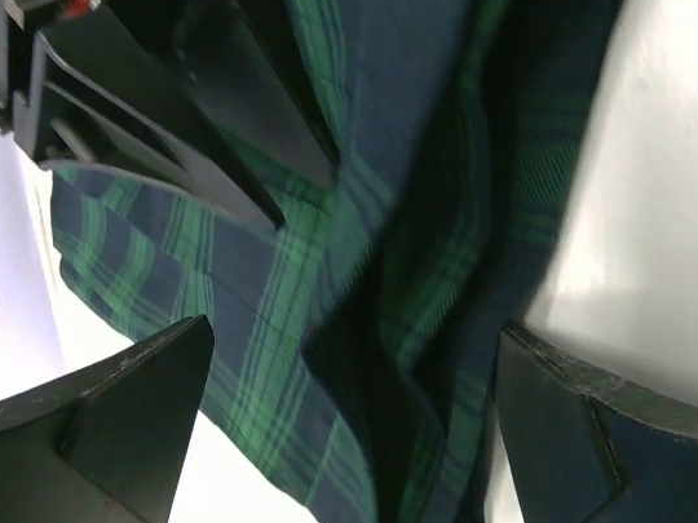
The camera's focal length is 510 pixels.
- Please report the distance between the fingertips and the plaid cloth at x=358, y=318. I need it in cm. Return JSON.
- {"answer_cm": 0.5}
